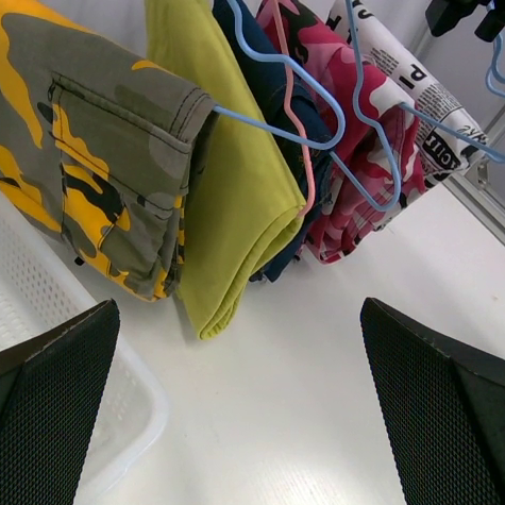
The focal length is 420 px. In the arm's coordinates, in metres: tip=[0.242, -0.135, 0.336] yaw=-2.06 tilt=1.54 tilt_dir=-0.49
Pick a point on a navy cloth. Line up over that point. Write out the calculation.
Navy cloth: at (266, 79)
Going straight down, the gripper lands at: (176, 480)
Offset right in the picture ≈ 0.031 m
Offset up in the picture ≈ 0.260 m
Picture right, in the arm's axes = (cos(yaw), sin(yaw)) = (cos(-2.06), sin(-2.06)) = (-0.470, -0.883)
Picture up, in the arm's axes = (-sin(yaw), cos(yaw)) = (0.883, -0.470)
Move = offset right × picture right + offset up × picture up = 0.031 × (-0.470, -0.883) + 0.260 × (0.883, -0.470) = (0.215, -0.150) m
Goal = tip + move = (0.242, -0.135) + (0.215, -0.150) = (0.457, -0.285) m
Distance to move = √(0.215² + (-0.150)²) = 0.262 m
Lined up before moving (within 0.02 m)? 0.262 ≥ 0.02, so no
